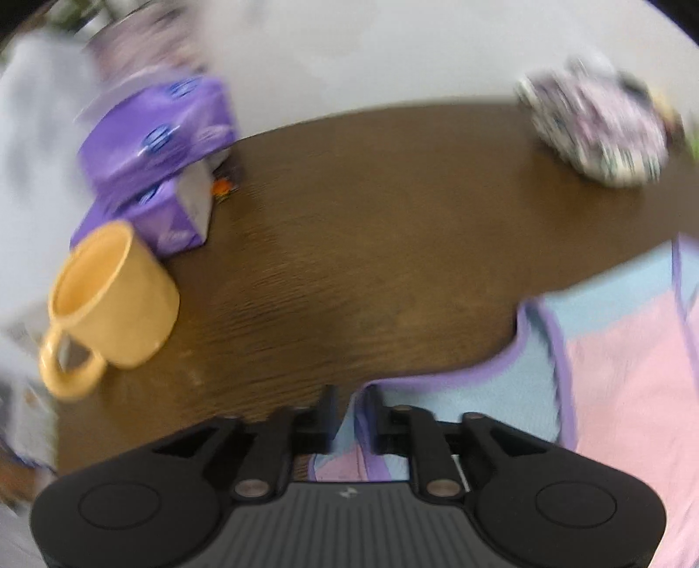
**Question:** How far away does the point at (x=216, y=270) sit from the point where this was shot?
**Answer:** 0.261 metres

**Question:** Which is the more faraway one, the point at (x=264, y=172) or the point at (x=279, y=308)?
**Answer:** the point at (x=264, y=172)

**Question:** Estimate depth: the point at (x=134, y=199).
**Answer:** 0.222 metres

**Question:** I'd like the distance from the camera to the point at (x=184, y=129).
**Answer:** 0.201 metres

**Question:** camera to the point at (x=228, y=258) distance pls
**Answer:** 0.267 metres

